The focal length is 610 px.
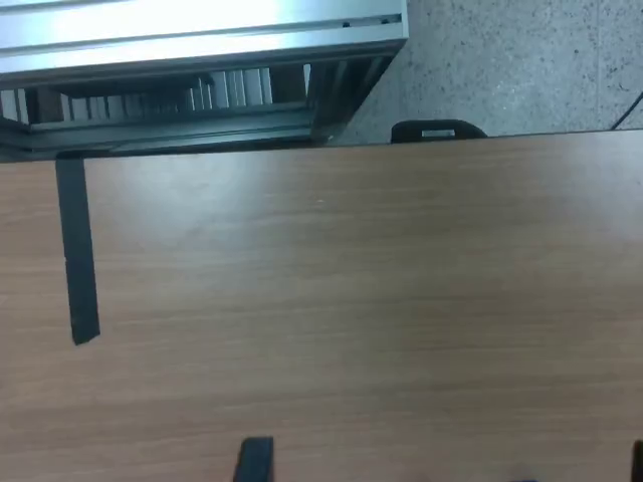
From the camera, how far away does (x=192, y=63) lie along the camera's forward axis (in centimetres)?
49.0

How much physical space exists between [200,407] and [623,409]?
1.235 feet

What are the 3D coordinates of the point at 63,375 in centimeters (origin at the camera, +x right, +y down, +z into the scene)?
(-22.0, 11.3, 53.2)

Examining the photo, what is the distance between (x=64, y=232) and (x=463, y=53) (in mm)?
917

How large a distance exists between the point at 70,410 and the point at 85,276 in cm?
11.7

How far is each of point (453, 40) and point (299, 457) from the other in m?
0.92

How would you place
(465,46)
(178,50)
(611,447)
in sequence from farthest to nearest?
(465,46) → (611,447) → (178,50)

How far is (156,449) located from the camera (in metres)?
0.54

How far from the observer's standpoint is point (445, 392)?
21.56 inches

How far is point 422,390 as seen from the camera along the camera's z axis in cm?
54.7

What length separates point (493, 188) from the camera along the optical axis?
0.54 metres

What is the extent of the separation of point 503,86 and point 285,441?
0.91 metres

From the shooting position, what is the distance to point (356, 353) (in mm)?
542

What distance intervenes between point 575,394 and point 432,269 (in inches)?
6.72

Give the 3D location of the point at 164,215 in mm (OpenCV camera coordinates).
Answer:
(-133, -24, 525)

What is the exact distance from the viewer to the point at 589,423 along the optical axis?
0.56 metres

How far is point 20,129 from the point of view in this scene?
1.00 m

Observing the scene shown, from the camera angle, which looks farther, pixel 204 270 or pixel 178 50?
pixel 204 270

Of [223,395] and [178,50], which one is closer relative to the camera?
[178,50]

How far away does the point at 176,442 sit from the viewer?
54.0 centimetres

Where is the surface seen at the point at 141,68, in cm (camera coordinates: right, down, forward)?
(-14.2, -13.8, 48.8)

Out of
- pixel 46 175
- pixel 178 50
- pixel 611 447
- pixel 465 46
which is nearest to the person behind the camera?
pixel 178 50
